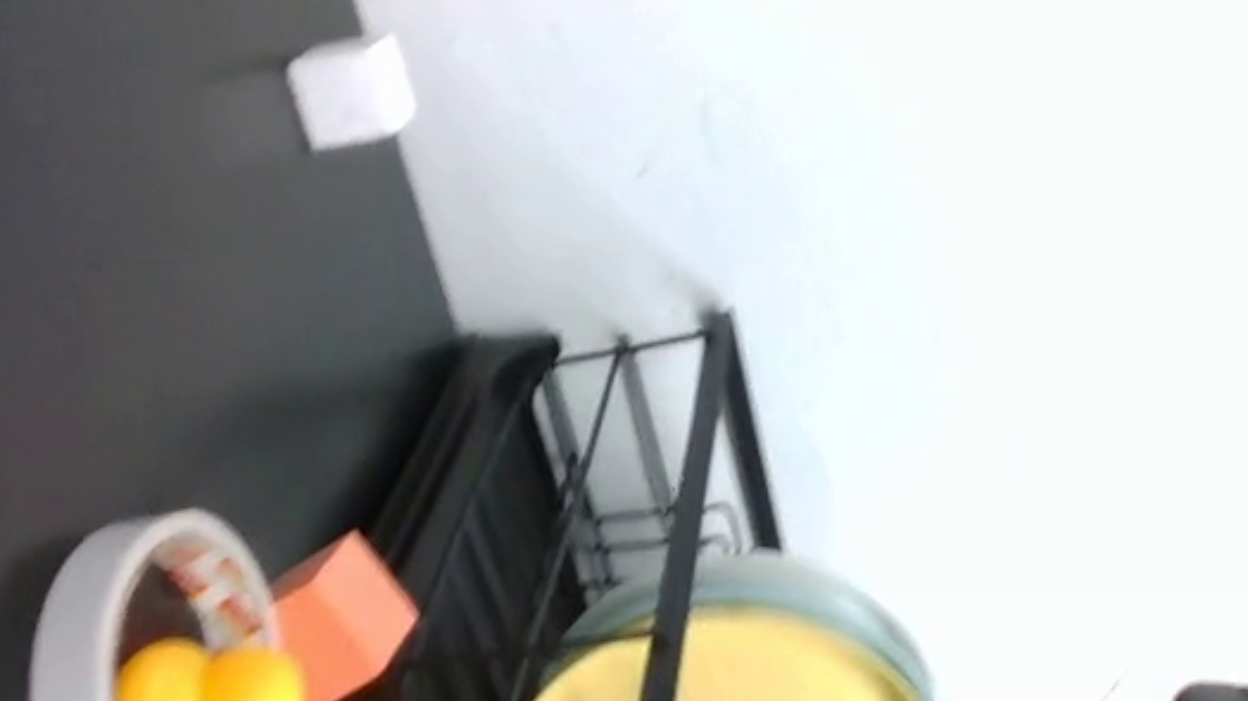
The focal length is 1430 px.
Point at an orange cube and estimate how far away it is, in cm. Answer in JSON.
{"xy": [345, 614], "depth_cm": 44.5}
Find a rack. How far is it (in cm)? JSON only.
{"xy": [531, 504], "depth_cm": 70.7}
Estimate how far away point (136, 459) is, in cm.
40.4
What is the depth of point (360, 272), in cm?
58.3
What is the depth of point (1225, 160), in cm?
65.5
